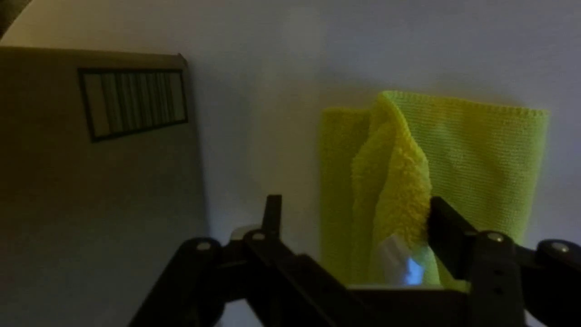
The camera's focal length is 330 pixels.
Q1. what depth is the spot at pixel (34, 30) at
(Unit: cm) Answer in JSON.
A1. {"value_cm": 29.5}

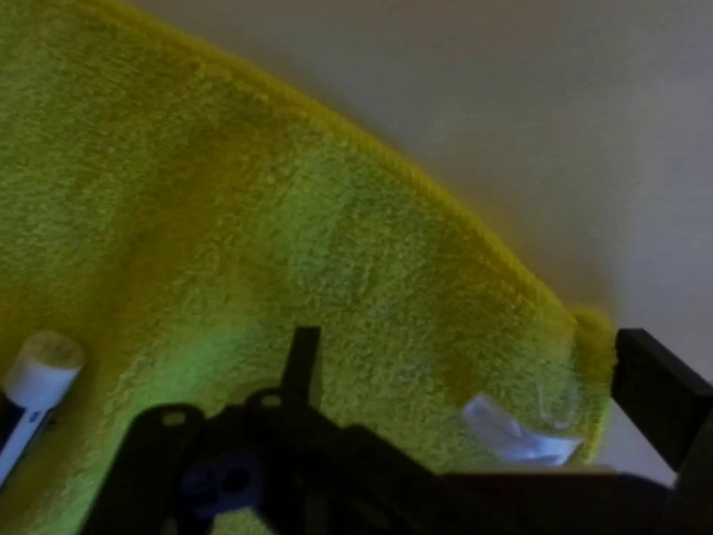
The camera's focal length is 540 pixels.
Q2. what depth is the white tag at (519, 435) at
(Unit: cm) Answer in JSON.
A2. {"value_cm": 16.5}

